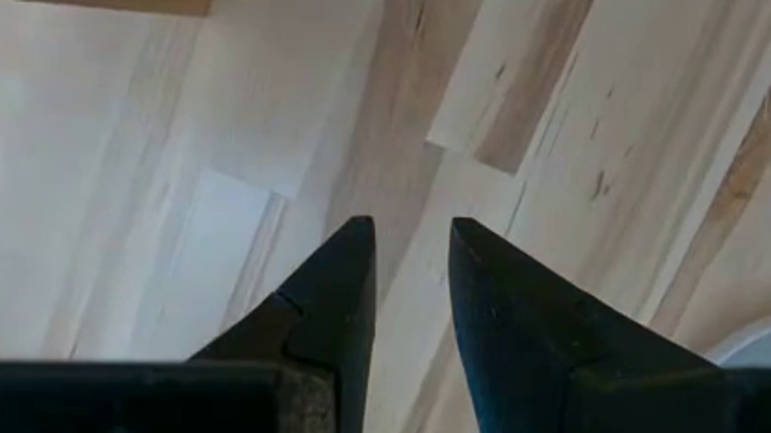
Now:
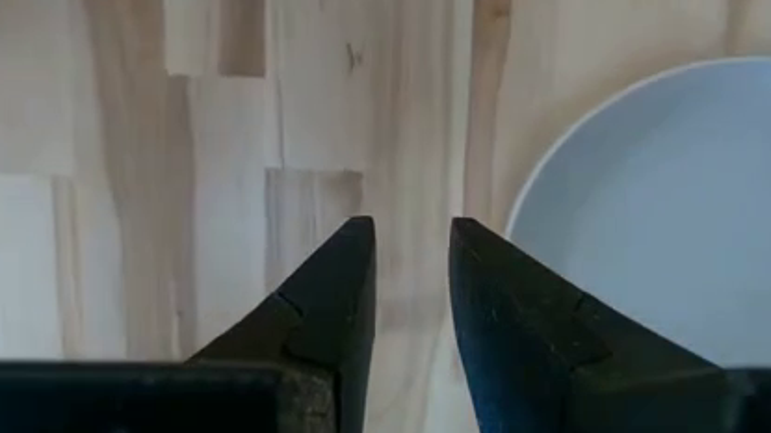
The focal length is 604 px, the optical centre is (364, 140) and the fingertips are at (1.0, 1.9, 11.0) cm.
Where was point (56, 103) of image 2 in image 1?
[305, 128]
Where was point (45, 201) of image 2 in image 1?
[255, 212]
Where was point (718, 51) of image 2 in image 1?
out of view
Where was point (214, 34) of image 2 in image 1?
[487, 120]
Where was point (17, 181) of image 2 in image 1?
[234, 184]
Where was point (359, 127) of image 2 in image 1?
[580, 248]
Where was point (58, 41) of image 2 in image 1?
[333, 73]
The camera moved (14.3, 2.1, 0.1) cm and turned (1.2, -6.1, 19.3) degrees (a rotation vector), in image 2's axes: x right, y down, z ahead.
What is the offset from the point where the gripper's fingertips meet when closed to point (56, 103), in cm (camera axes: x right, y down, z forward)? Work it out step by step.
Same point in image 1: (305, 128)
Lens distortion: small
Without the rotation = (305, 128) rotated by (-1.2, 6.1, -19.3) degrees = (370, 150)
Shift in x = 370 - 56 = 314 px
Pixels from centre = 370 - 364 = 6 px
Depth = (focal length · move right - pixels from centre · move ahead) / shift = (604 · 14.3 - 6 · 0.1) / 314 = (8637.2 - 0.6) / 314 = 8636.6 / 314 = 27.5 cm
Right of the camera = (x - centre x) · depth / focal length = (56 - 364) · 27.5 / 604 = -14.0 cm
Down from the camera = (y - centre y) · depth / focal length = (103 - 140) · 27.5 / 604 = -1.7 cm
From the fingertips = (right, down, depth) - fingertips = (-14.0, -1.7, 27.5) - (1.0, 1.9, 11.0) = (-15.0, -3.6, 16.5) cm
If I closed now, would that point be between the fingertips? no
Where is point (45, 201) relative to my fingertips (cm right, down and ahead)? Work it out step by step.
Same point in image 1: (255, 212)
Lens distortion: small
Without the rotation = (255, 212) rotated by (-1.2, 6.1, -19.3) degrees = (351, 245)
Shift in x = 351 - 45 = 306 px
Pixels from centre = 351 - 364 = -13 px
Depth = (focal length · move right - pixels from centre · move ahead) / shift = (604 · 14.3 - (-13) · 0.1) / 306 = (8637.2 - (-1.3)) / 306 = 8638.5 / 306 = 28.2 cm
Right of the camera = (x - centre x) · depth / focal length = (45 - 364) · 28.2 / 604 = -14.9 cm
Down from the camera = (y - centre y) · depth / focal length = (201 - 140) · 28.2 / 604 = 2.8 cm
From the fingertips = (right, down, depth) - fingertips = (-14.9, 2.8, 28.2) - (1.0, 1.9, 11.0) = (-15.9, 0.9, 17.2) cm
If I closed now, would that point be between the fingertips? no
